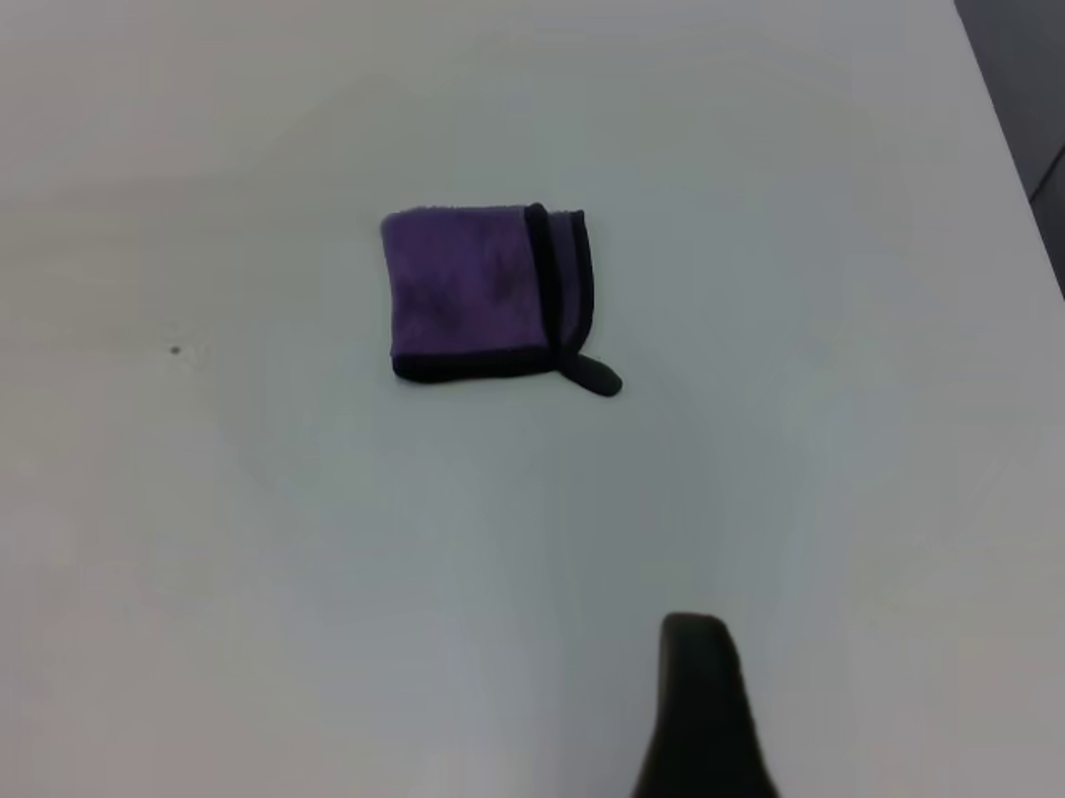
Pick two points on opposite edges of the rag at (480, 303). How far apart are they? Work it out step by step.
Physical span ≈ 11.6 cm
Opposite edges: (391, 307), (592, 299)
Span in the image = sqrt((592 - 391)^2 + (307 - 299)^2) = 201 px
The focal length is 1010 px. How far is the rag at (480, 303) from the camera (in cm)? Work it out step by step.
Depth = focal length * physical span / span in the image = 1010 * 11.6 / 201 = 58.3 cm
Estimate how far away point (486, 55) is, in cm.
68.8
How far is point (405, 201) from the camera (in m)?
0.63
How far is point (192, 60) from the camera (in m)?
0.68
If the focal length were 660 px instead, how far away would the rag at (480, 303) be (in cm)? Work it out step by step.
Depth = focal length * physical span / span in the image = 660 * 11.6 / 201 = 38.1 cm
